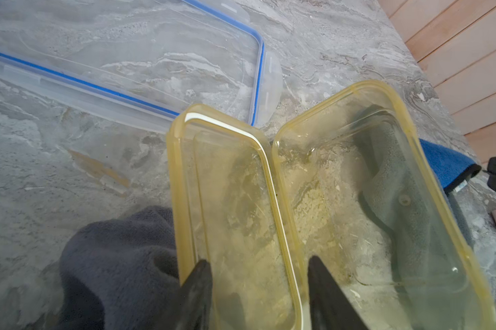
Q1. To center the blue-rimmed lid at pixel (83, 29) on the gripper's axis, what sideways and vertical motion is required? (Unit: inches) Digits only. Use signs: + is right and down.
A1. -6.2, -3.1

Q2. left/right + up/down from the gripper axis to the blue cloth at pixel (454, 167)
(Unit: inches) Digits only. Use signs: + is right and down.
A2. 10.3, 3.2

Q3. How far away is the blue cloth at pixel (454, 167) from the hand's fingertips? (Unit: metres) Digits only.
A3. 0.335

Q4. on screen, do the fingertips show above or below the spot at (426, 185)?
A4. below

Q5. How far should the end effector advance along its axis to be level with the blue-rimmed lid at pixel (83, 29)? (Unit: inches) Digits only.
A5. 6.3

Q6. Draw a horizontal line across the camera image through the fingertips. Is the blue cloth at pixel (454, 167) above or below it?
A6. above

